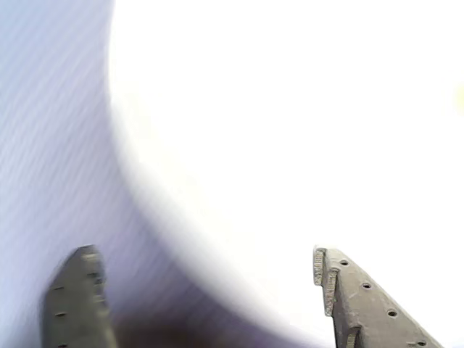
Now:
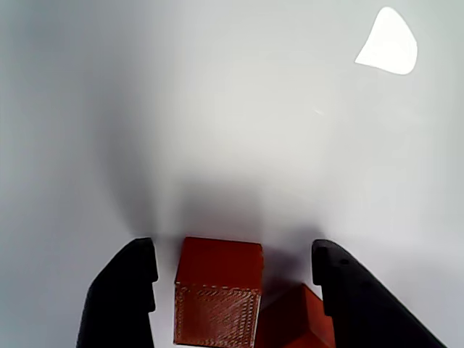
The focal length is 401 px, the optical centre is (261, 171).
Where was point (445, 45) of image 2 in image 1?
out of view
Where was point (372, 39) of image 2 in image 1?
out of view
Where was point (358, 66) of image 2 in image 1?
out of view
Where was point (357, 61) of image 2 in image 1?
out of view
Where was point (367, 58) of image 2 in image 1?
out of view
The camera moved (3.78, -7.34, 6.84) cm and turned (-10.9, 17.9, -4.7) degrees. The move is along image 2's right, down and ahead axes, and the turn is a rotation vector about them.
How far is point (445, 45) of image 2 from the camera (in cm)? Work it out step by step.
In image 1: out of view, so can't triangulate
Depth ~ 9.1 cm
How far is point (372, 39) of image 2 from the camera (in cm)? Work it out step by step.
In image 1: out of view, so can't triangulate
Depth ~ 9.1 cm
